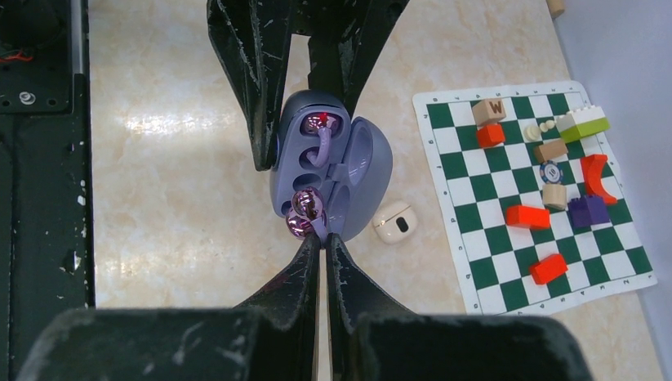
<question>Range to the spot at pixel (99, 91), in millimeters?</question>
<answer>Its depth is about 394mm.</answer>
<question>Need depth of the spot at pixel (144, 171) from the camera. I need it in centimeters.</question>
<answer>Approximately 38.7cm.</answer>
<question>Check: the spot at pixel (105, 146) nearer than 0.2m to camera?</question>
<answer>No</answer>
